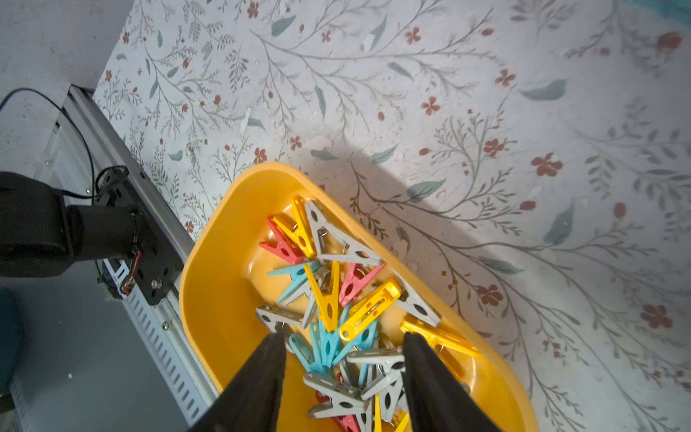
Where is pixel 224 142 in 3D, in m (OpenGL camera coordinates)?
(-0.142, 0.078, -0.291)

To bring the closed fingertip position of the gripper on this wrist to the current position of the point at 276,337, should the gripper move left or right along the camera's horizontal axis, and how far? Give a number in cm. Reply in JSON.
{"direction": "left", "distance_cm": 2.6}

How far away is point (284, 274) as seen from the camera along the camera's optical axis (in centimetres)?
24.3

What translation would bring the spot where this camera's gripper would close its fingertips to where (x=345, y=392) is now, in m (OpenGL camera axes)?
(0.002, -0.088, -0.104)

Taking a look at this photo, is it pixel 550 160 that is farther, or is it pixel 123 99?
pixel 123 99

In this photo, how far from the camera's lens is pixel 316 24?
250 millimetres

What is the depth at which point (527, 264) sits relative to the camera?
17.4 cm

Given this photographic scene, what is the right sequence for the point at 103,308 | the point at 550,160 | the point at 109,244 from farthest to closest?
1. the point at 103,308
2. the point at 109,244
3. the point at 550,160

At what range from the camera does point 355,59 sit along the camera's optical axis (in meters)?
0.232

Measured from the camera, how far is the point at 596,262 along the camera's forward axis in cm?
16.0

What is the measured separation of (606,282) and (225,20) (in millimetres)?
438

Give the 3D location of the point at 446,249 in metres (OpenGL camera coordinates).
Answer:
(0.084, -0.028, -0.194)

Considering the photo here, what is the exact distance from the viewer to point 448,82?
200 mm

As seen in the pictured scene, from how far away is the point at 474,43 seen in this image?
0.194m

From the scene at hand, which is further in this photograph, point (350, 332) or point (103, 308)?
point (103, 308)

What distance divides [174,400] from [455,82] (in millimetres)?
444

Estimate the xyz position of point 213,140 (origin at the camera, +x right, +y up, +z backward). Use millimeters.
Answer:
(-158, 82, -298)

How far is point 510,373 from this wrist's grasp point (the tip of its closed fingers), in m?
0.090

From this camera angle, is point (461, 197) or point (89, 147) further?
point (89, 147)

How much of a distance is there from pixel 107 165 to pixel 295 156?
0.340 m

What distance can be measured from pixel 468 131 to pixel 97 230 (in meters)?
0.406

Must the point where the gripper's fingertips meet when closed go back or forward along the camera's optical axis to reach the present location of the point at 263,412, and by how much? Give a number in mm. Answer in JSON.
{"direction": "back", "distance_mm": 22}

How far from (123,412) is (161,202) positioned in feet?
0.906

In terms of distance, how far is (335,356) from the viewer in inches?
8.23

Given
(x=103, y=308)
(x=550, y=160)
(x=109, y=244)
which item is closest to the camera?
(x=550, y=160)

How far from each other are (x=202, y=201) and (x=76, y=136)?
0.326 m

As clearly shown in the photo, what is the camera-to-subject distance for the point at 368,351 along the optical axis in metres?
0.200
